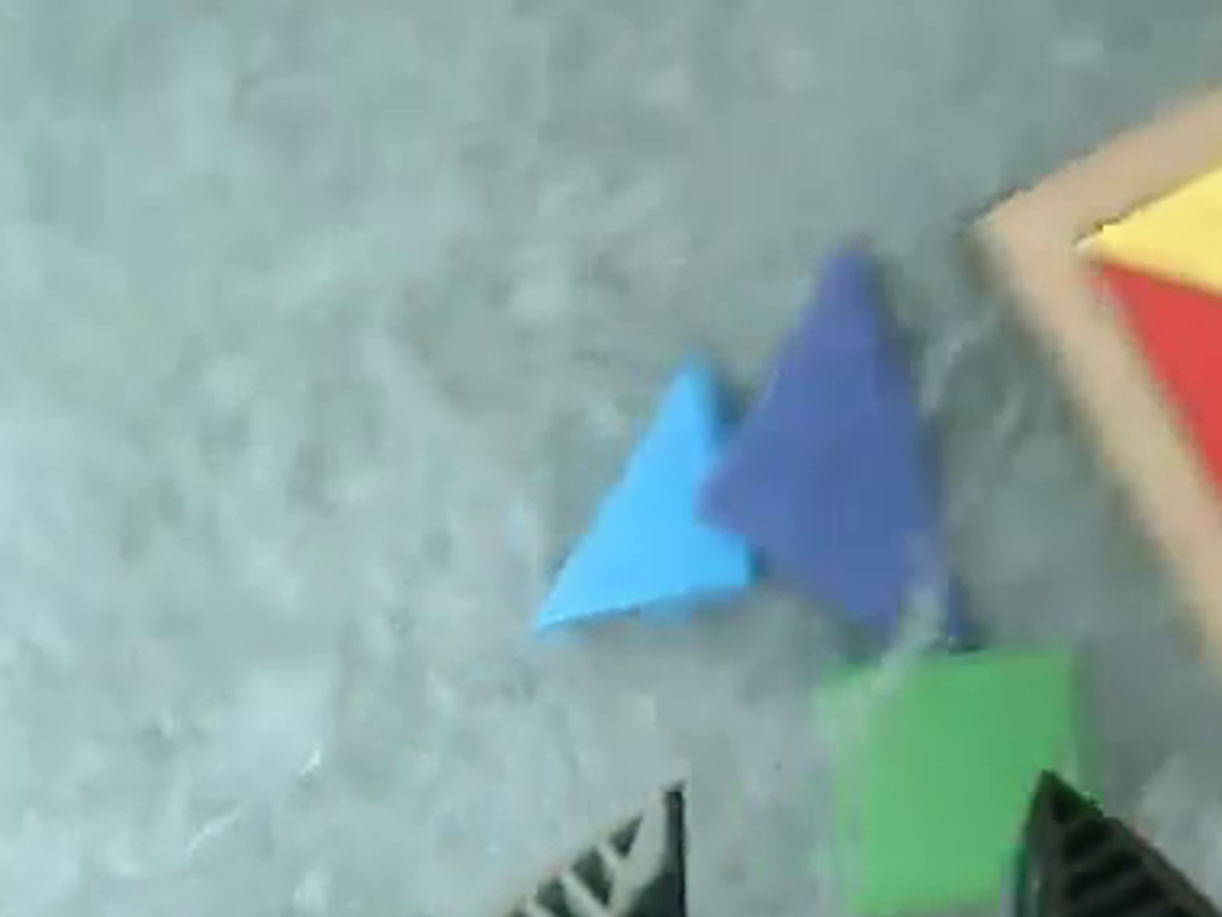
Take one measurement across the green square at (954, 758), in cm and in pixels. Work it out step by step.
Actual size ≈ 3.4 cm
Edge pixels: (948, 652), (964, 905)
Apparent size = √((964 − 948)² + (905 − 652)²) = 254 px
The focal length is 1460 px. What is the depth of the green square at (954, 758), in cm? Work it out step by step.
Depth = focal length × actual size ÷ apparent size = 1460 × 3.4 ÷ 254 = 19.5 cm
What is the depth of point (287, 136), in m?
0.205
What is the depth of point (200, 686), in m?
0.204
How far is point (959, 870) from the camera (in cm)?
19.3
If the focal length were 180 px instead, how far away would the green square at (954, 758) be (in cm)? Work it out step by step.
Depth = focal length × actual size ÷ apparent size = 180 × 3.4 ÷ 254 = 2.4 cm
